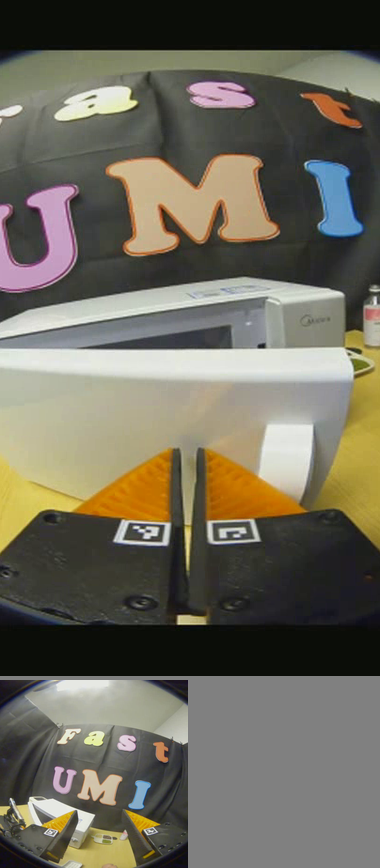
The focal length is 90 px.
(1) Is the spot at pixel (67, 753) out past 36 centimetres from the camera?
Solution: Yes
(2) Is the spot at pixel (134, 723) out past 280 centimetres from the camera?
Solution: No
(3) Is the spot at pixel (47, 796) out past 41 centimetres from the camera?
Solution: Yes
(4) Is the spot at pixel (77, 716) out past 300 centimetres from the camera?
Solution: No
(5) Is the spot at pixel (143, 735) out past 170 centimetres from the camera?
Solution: No
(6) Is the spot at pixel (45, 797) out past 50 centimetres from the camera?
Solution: Yes
